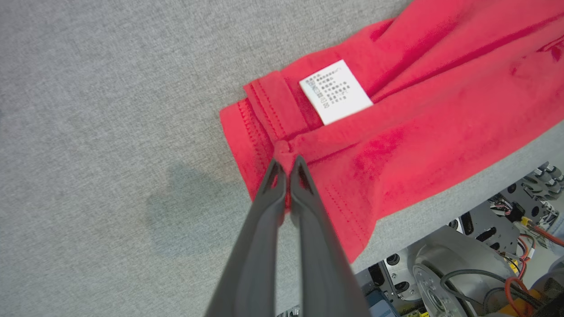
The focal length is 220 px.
The spot at 140,277 sits 15.5 centimetres from the camera.
Between the spot at 256,54 and the spot at 468,201, the greater distance from the camera belongs to the spot at 468,201.
How much farther the spot at 517,102 is than the spot at 43,37 from the camera: 5.2 centimetres.
The spot at 353,240 appears at a camera distance of 14.6 centimetres.
The distance separating the spot at 517,102 and the spot at 468,201 is roughly 8.9 centimetres.
